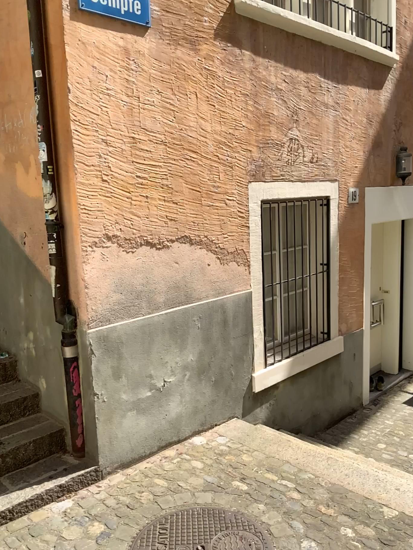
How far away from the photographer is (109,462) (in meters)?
3.09

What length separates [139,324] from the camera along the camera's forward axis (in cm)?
317

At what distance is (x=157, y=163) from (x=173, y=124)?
302 millimetres

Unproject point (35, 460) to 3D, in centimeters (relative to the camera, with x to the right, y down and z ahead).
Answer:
(-108, 117, 306)

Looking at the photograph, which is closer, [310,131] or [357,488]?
[357,488]

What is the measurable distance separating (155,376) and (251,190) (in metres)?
1.64

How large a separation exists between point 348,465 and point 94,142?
8.21 feet

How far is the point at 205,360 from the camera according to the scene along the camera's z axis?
366cm

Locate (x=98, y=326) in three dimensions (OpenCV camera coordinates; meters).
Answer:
(-0.65, 0.31, 2.94)

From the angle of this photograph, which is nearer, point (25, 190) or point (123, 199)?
point (123, 199)

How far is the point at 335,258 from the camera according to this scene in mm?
4884

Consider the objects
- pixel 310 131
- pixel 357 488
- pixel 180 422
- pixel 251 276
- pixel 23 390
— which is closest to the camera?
pixel 357 488

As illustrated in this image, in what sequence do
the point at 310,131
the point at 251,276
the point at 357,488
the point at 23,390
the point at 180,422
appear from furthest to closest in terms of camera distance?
1. the point at 310,131
2. the point at 251,276
3. the point at 180,422
4. the point at 23,390
5. the point at 357,488

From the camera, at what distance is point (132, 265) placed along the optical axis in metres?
3.10

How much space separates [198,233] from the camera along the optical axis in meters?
3.50

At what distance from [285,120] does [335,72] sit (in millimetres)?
938

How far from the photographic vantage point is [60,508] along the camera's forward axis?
272cm

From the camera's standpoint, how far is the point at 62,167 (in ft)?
9.24

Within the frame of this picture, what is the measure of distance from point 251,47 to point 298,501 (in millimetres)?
3198

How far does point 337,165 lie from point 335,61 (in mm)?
966

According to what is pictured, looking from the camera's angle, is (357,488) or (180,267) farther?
(180,267)

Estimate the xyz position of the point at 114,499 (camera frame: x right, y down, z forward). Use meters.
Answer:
(-0.53, 1.29, 2.78)

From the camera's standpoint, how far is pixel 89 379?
2.95 m
